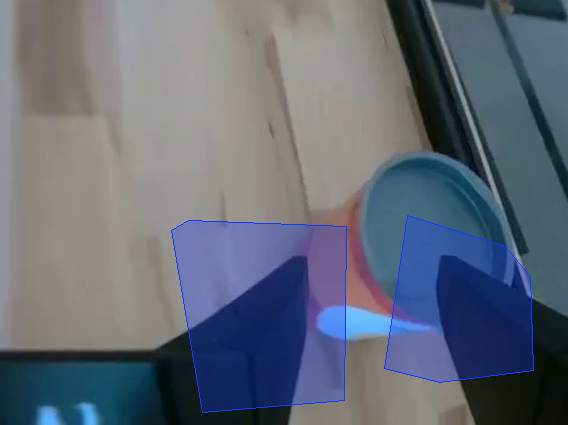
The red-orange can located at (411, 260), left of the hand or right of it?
right

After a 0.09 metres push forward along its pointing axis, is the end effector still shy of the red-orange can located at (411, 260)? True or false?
False

